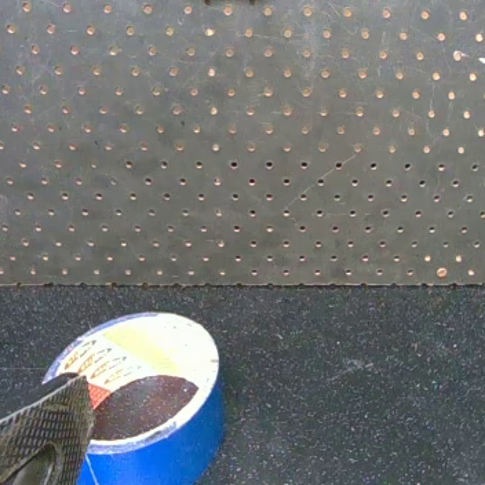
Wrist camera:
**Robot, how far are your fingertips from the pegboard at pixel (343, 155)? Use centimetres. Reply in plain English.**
Something like 24.8 centimetres.

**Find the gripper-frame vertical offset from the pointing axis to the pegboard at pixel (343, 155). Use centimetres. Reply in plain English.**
Go 2.6 centimetres down.

